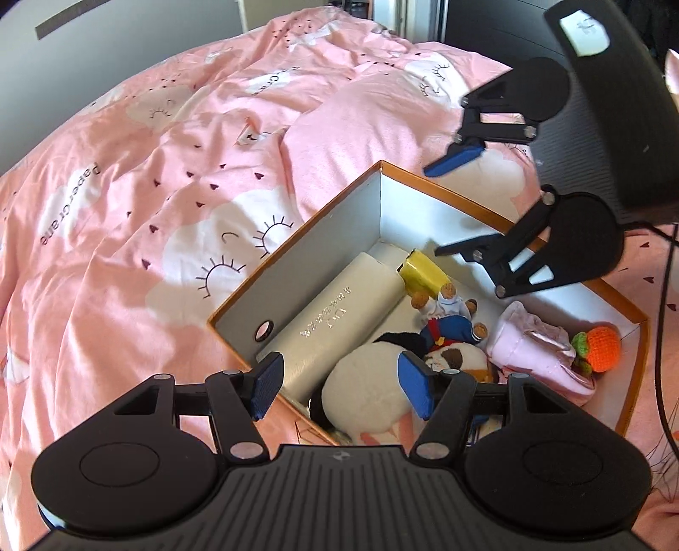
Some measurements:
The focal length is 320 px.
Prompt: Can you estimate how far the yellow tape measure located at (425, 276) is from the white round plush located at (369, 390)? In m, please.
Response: Approximately 0.122 meters.

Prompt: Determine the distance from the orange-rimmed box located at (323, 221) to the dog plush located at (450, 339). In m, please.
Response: Approximately 0.149 meters.

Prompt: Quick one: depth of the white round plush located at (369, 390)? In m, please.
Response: Approximately 0.223 meters.

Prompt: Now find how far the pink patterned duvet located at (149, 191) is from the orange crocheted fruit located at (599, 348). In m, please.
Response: Approximately 0.604 meters.

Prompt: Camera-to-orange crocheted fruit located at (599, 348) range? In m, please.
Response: Approximately 0.205 meters.

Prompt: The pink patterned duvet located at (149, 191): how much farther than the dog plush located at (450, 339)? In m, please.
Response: Approximately 0.159 meters.

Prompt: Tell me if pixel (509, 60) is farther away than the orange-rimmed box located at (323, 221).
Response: Yes.

